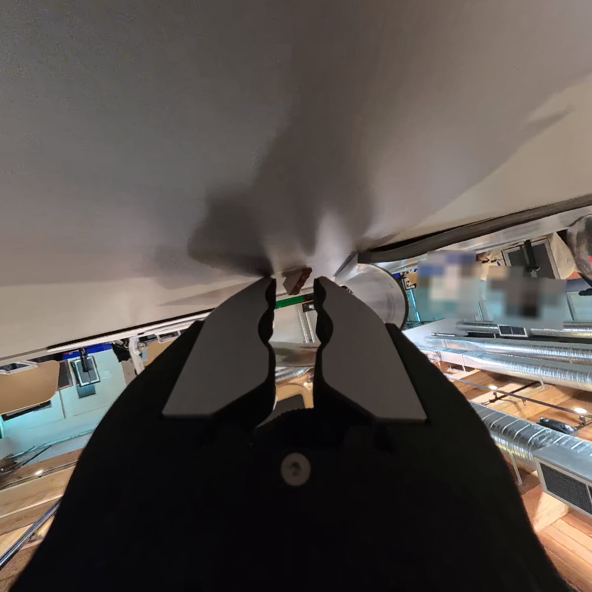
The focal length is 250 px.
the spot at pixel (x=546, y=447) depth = 2173mm
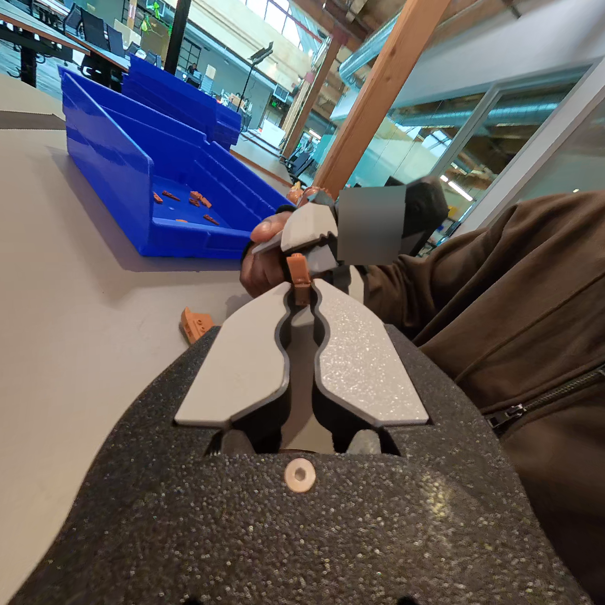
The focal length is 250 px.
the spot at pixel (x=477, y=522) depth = 43mm
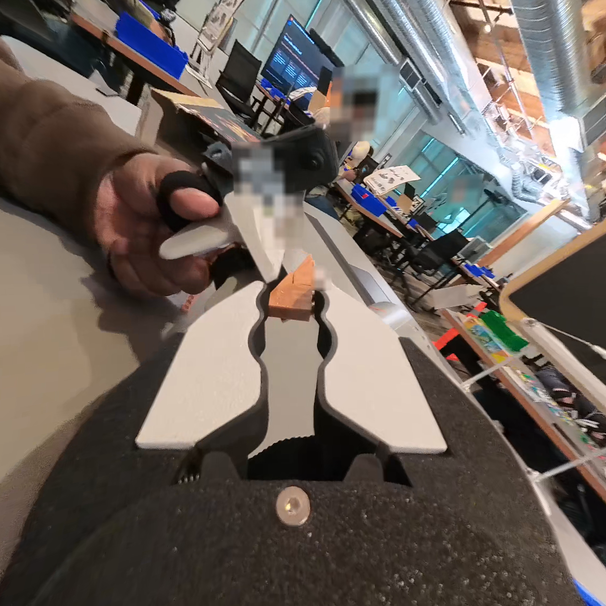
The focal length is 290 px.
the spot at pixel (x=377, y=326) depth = 101mm
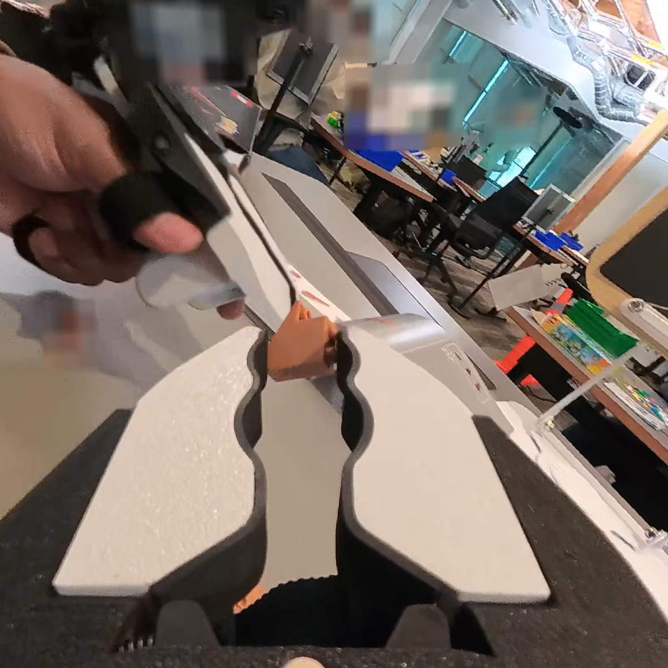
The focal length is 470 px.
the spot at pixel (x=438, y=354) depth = 374mm
